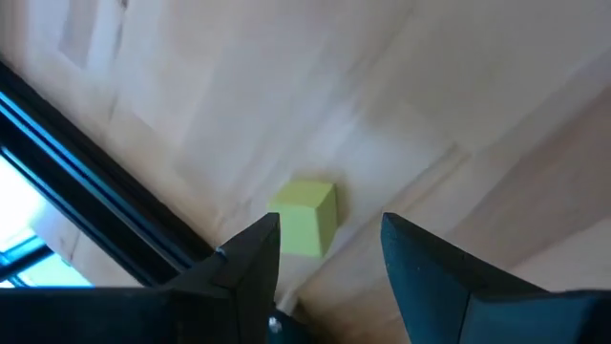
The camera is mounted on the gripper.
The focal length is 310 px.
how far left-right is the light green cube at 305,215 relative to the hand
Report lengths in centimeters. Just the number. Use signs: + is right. -1.1
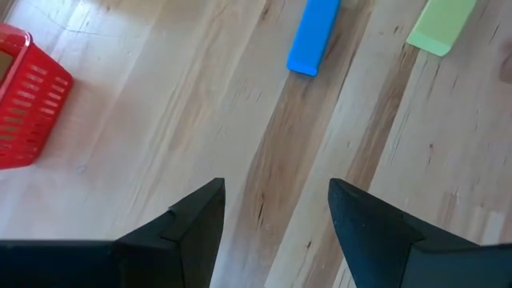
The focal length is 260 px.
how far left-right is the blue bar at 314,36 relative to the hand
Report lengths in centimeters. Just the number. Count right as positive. 3.3
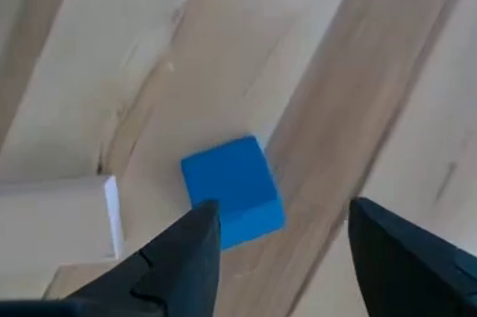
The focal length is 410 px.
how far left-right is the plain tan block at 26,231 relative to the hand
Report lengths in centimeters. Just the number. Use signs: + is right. -9.6
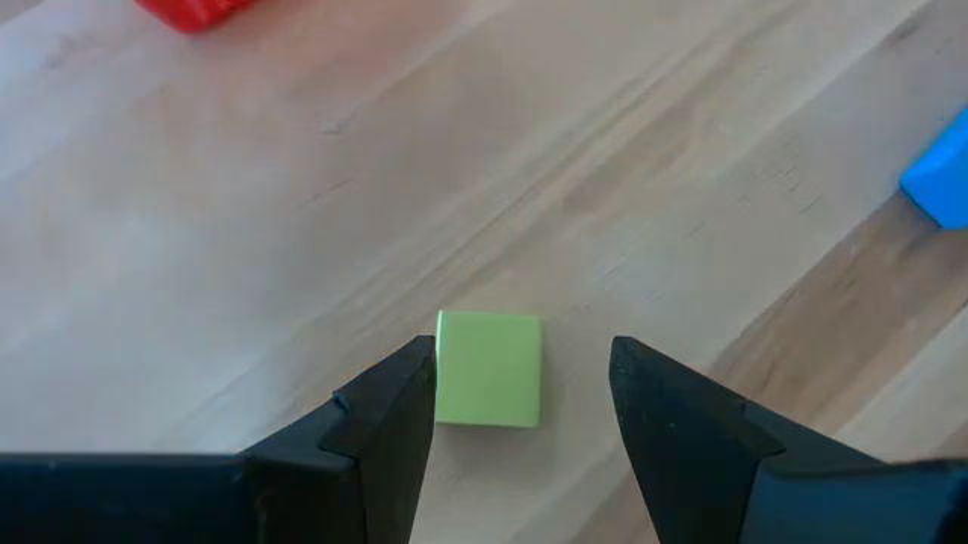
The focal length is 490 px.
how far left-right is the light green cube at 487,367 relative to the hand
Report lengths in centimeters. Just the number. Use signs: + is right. -1.0
